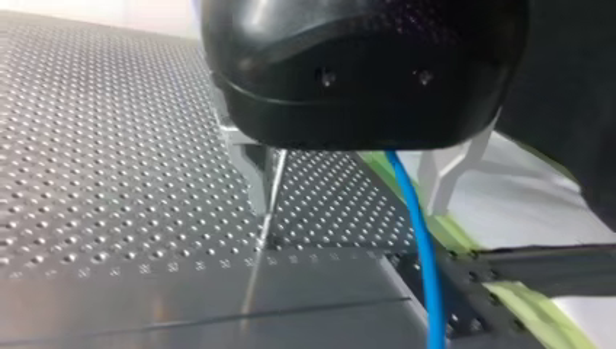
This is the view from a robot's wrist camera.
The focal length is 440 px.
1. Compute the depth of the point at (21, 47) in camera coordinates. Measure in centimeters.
62.7 cm
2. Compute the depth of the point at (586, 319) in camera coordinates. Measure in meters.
0.404 m
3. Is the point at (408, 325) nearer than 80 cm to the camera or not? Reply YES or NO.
YES
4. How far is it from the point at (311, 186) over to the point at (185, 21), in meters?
0.575 m
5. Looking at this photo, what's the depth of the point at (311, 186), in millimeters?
498 mm
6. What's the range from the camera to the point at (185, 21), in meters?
0.890 m
